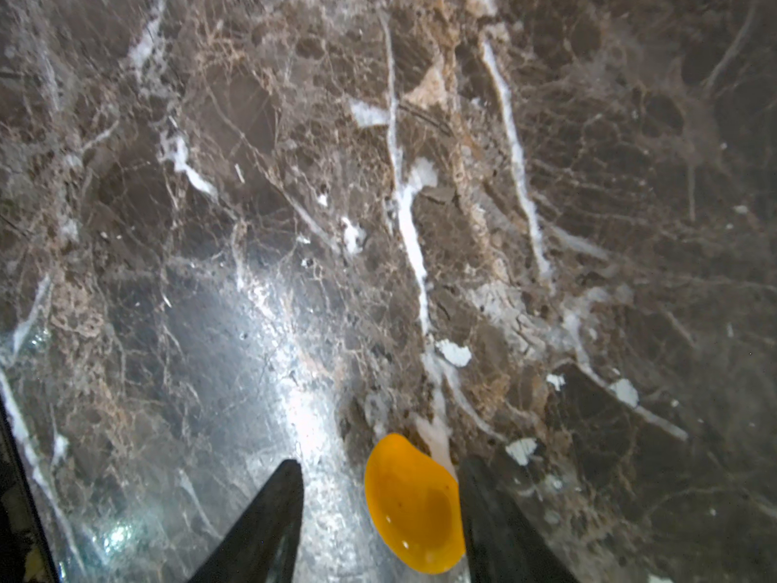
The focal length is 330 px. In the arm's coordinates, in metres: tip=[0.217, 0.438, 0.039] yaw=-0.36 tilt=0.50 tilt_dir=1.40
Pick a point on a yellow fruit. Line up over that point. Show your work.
Yellow fruit: pixel (412, 505)
Going straight down, the gripper lands at: (380, 460)
Error right in the image ≈ 0.010 m
Error up in the image ≈ -0.011 m
Image right, in the arm's axes = (cos(yaw), sin(yaw)) = (cos(-0.36), sin(-0.36)) = (0.936, -0.352)
Image up, in the arm's axes = (-sin(yaw), cos(yaw)) = (0.352, 0.936)
Move = error right · image right + error up · image up = 0.010 · (0.936, -0.352) + (-0.011) · (0.352, 0.936) = (0.005, -0.014) m
New position = tip + move = (0.217, 0.438) + (0.005, -0.014) = (0.222, 0.424) m
Length of the move = √(0.005² + (-0.014)²) = 0.015 m
Lined up to begin with (within 0.02 m)? 0.015 < 0.02, so yes
